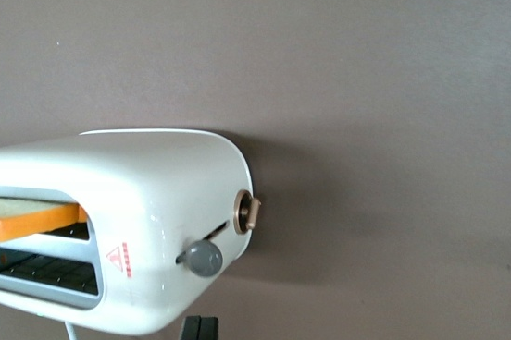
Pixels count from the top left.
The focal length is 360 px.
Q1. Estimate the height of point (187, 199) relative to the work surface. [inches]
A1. 4.8 in

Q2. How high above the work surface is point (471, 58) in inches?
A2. 0.0 in

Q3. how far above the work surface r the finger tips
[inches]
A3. 8.1 in

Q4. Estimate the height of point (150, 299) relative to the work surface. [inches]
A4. 6.3 in

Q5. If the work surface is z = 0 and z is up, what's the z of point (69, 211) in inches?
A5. 6.2 in

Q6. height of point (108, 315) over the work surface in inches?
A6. 6.3 in

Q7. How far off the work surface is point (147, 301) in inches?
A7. 6.3 in

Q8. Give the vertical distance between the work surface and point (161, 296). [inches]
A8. 6.1 in

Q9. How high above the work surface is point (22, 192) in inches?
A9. 6.3 in

